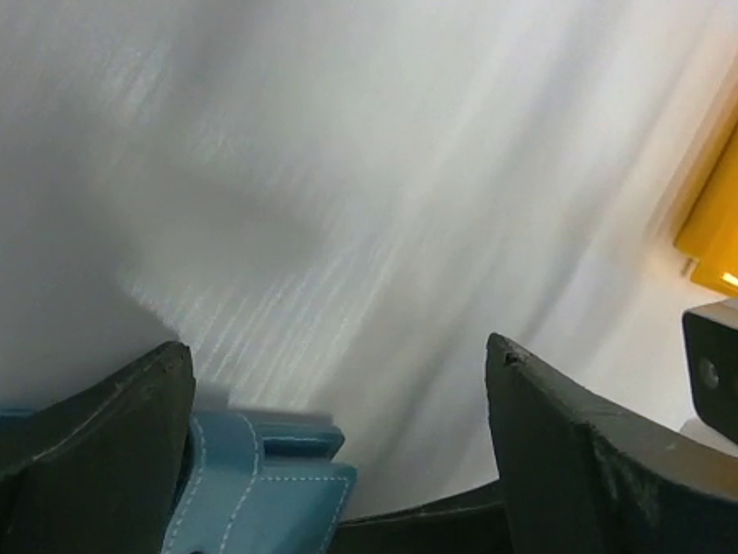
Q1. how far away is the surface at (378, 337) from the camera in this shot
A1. 7.6 inches.

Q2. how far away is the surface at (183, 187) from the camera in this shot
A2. 5.2 inches.

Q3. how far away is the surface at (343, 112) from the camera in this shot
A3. 6.0 inches.

